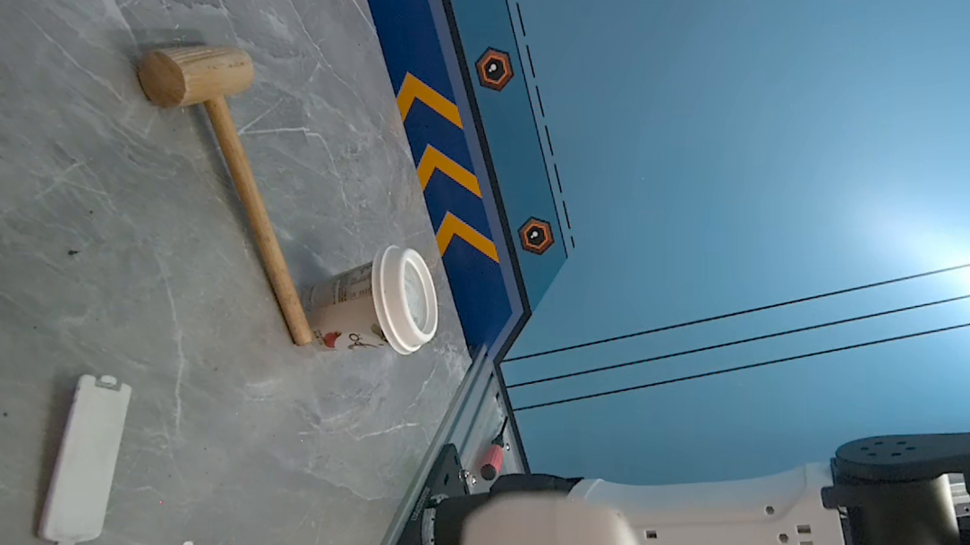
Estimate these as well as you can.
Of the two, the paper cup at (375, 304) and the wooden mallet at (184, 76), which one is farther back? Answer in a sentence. Ranking the paper cup at (375, 304) and the wooden mallet at (184, 76) by depth, the farther comes out as the paper cup.
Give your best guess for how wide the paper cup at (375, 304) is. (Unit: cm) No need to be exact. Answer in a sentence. To grasp the paper cup at (375, 304), the gripper must open about 6 centimetres.
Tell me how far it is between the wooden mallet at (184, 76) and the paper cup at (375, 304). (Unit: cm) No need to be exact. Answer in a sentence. The wooden mallet at (184, 76) and the paper cup at (375, 304) are 16 centimetres apart.
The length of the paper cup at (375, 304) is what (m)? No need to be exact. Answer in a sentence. The length of the paper cup at (375, 304) is about 0.09 metres.
